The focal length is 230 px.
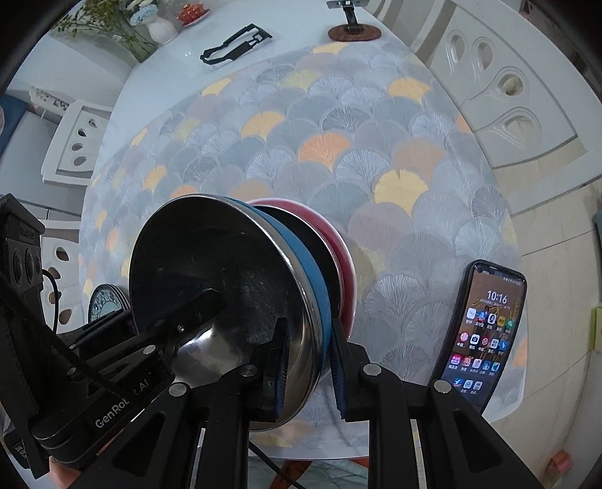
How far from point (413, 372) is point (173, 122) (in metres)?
0.493

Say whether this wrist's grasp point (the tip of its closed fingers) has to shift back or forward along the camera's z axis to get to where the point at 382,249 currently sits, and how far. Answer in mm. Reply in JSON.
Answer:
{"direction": "forward", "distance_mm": 76}

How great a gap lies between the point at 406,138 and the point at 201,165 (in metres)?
0.255

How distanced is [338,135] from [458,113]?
0.522 ft

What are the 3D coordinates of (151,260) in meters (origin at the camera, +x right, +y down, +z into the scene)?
(-0.095, -0.003, 0.123)

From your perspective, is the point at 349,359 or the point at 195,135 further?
the point at 195,135

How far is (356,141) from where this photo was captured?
218 millimetres

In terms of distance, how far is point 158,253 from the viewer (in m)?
0.125

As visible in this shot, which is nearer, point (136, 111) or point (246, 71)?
point (246, 71)

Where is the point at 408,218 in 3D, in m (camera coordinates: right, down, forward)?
(0.100, -0.044, 0.200)

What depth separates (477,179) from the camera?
181 mm

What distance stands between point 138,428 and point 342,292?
4.90 inches

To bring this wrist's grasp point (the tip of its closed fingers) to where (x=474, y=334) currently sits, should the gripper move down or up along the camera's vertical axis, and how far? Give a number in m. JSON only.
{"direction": "down", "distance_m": 0.028}

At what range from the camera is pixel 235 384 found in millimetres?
70

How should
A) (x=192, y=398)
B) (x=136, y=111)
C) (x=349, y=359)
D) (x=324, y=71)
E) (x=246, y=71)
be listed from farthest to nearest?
1. (x=136, y=111)
2. (x=246, y=71)
3. (x=324, y=71)
4. (x=349, y=359)
5. (x=192, y=398)

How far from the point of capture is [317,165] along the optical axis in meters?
0.227

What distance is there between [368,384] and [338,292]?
0.234 feet

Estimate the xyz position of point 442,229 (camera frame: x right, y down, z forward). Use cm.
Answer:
(13.4, -3.5, 19.0)

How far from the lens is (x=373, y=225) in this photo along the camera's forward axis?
20.9 centimetres

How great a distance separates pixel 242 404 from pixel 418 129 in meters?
0.280

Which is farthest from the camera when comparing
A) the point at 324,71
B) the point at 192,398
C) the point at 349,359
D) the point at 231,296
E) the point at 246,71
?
the point at 246,71

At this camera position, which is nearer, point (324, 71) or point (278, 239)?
point (278, 239)

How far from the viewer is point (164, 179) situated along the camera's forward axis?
0.287m

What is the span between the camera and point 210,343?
154 mm

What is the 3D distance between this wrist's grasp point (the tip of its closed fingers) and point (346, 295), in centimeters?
3.4

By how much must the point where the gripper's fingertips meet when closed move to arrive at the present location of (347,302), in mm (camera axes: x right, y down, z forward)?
(27, -14, 12)

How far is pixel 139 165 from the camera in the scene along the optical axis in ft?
1.023
